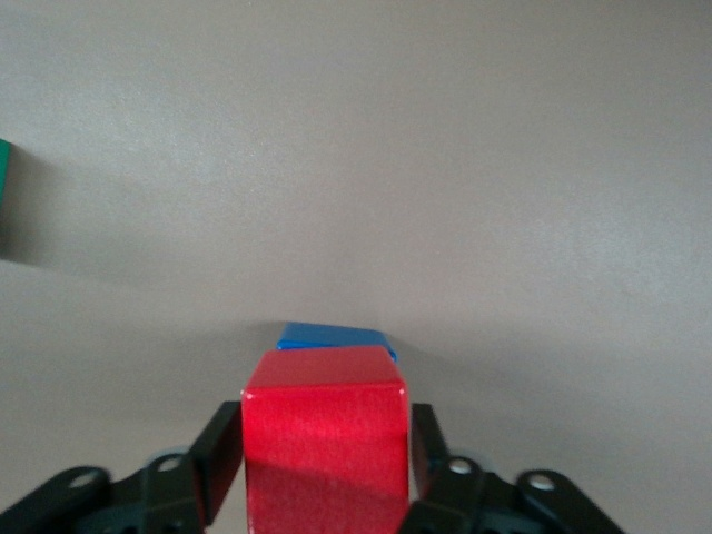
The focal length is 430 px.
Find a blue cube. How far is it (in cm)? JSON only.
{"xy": [334, 334], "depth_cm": 20.8}
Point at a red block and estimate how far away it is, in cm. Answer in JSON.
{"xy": [324, 434], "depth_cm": 12.9}
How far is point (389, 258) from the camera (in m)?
0.222
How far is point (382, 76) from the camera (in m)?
0.217
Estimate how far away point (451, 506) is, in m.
0.095
